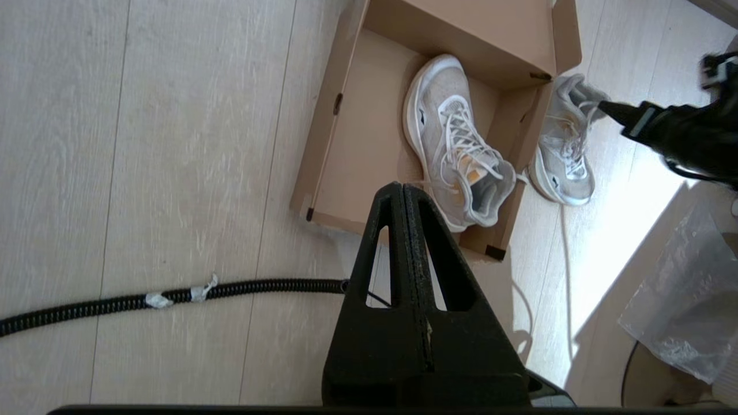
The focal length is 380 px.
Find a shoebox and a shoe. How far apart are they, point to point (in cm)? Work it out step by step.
Shoebox: pixel (511, 39), depth ~ 56.5 cm
Shoe: pixel (562, 177), depth ~ 72.7 cm
Difference in the image plane ~ 25.2 cm
Depth difference = 72.7 - 56.5 = 16.2 cm
Distance = sqrt(difference in the image plane**2 + depth difference**2) = sqrt(25.2**2 + 16.2**2) = 30.0 cm
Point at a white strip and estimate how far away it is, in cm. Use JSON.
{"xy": [198, 291], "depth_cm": 54.1}
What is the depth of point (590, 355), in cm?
91.4
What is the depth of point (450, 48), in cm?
58.2
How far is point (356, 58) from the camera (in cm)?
58.5
